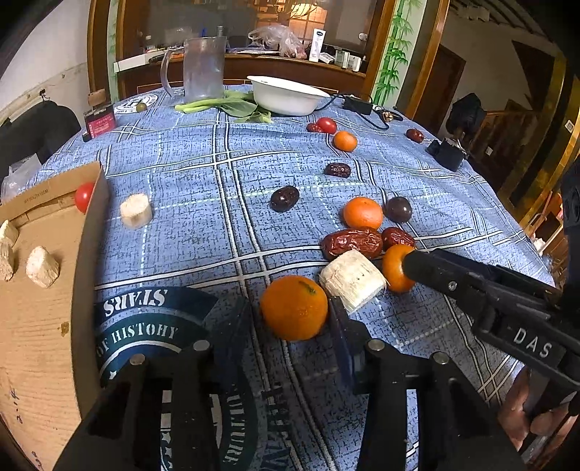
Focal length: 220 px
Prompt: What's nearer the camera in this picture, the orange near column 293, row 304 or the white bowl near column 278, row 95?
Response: The orange

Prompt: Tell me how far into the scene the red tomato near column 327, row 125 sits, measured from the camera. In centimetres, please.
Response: 30.0cm

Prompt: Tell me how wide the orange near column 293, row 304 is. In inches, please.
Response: 1.3in

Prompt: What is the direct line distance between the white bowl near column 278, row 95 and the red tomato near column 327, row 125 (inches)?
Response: 3.6in

